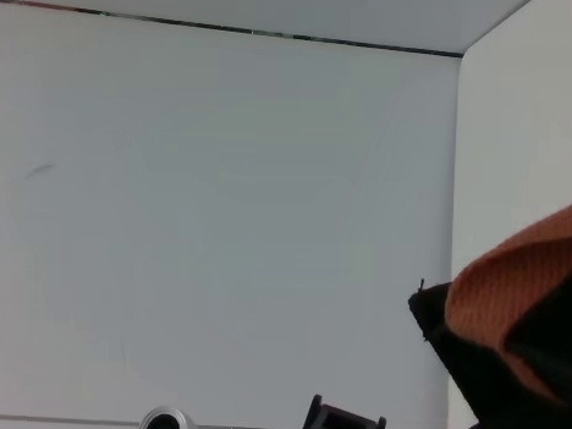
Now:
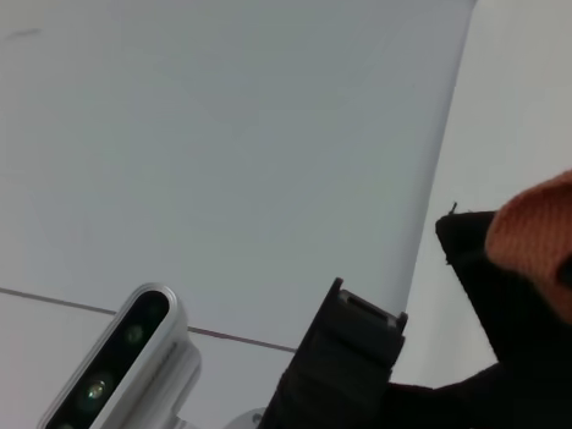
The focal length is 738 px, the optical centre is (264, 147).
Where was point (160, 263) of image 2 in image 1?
[202, 368]
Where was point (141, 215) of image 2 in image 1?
[176, 323]
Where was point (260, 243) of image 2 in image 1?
[297, 332]
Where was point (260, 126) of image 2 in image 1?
[277, 217]
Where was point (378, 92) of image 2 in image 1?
[384, 165]
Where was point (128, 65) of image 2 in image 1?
[144, 181]
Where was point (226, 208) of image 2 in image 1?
[258, 302]
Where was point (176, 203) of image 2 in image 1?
[208, 306]
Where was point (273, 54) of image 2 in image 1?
[278, 147]
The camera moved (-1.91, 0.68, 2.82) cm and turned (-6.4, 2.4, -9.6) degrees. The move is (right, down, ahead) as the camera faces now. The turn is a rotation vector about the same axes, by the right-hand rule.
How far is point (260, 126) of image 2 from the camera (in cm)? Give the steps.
Match in image 1: (277, 217)
Lens distortion: small
With the camera's turn undone = (277, 217) rotated by (6.4, -2.4, 9.6) degrees = (241, 133)
Shift in x = 241 - 260 = -19 px
Pixels from centre = 241 - 264 = -23 px
Depth = (focal length * move right - pixels from centre * move ahead) / shift = (738 * (-1.91) - (-23) * 2.82) / (-19) = (-1409.58 - (-64.86)) / (-19) = -1344.72 / (-19) = 70.8 cm
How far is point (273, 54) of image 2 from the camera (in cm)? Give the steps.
Match in image 1: (278, 147)
Lens distortion: small
With the camera's turn undone = (278, 147) rotated by (6.4, -2.4, 9.6) degrees = (254, 64)
Shift in x = 254 - 273 = -19 px
Pixels from centre = 254 - 264 = -10 px
Depth = (focal length * move right - pixels from centre * move ahead) / shift = (738 * (-1.91) - (-10) * 2.82) / (-19) = (-1409.58 - (-28.2)) / (-19) = -1381.38 / (-19) = 72.7 cm
